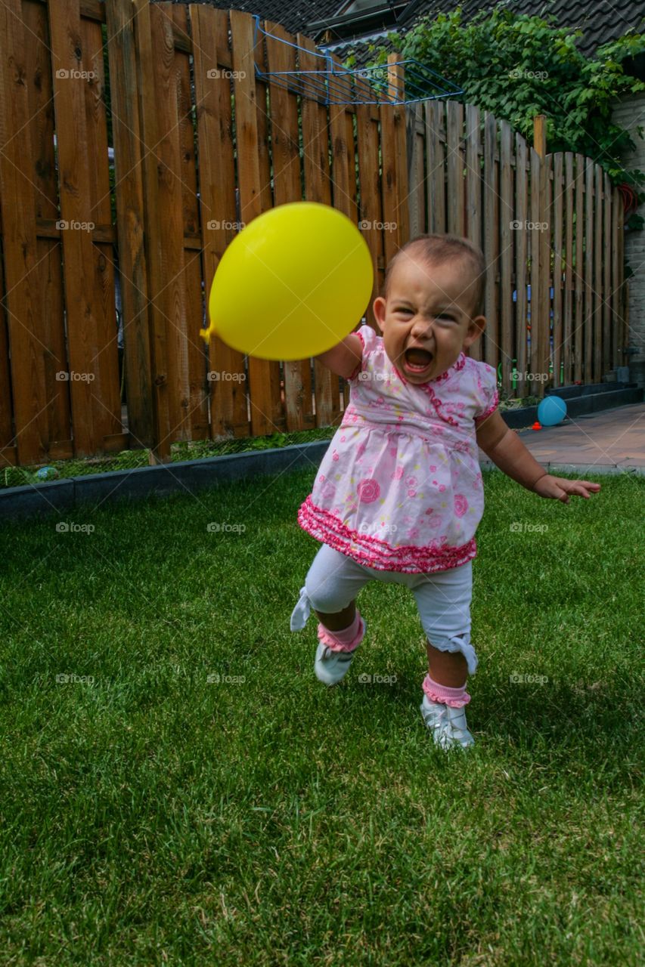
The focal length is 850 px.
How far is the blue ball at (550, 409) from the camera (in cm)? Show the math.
Endpoints: (551, 395), (551, 427)
Real span ≈ 27.8 cm
Span in pixels = 427 - 395 = 32 px
Distance from the camera = focal length · real span / span in pixels = 850 · 27.8 / 32 = 738.4 cm
